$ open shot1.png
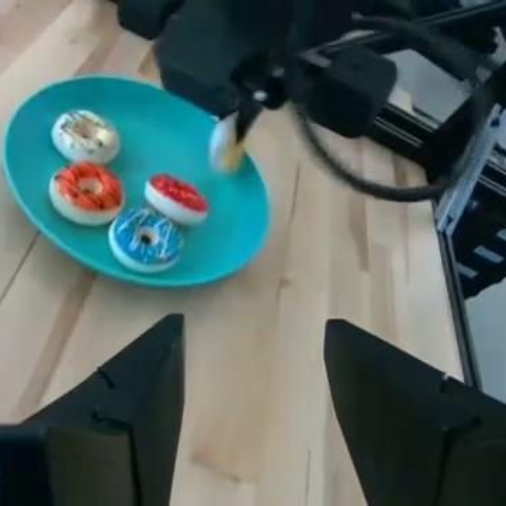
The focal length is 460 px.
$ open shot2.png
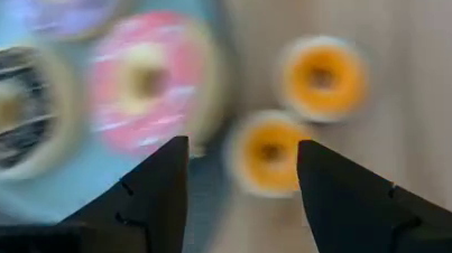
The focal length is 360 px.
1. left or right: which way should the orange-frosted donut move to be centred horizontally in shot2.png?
left
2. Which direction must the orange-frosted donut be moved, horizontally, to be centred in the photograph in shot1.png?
right
